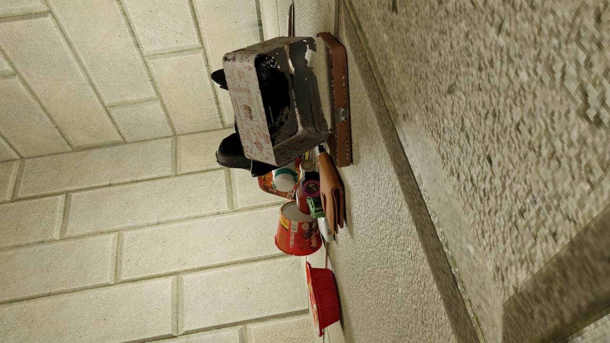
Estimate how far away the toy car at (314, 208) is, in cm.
100.9
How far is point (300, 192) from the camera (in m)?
1.081
